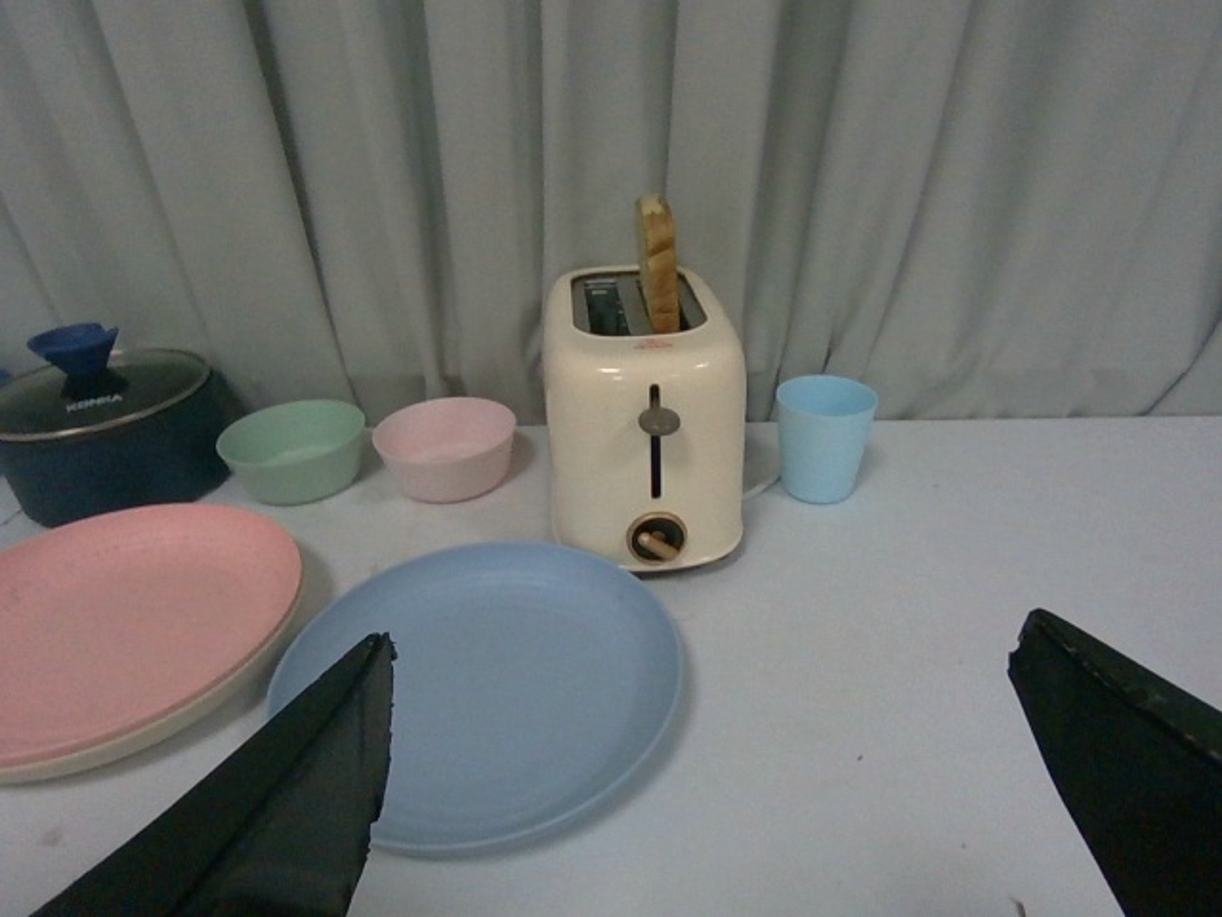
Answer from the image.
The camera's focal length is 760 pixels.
With the camera at the origin and axes x right, y up, z backward, what are the coordinates of the pale blue cup in inches?
=> (6.6, 0.3, -22.6)
Using the camera axes x right, y up, z backward, what are the x, y, z coordinates of the toaster in inches?
=> (0.8, 1.4, -17.9)
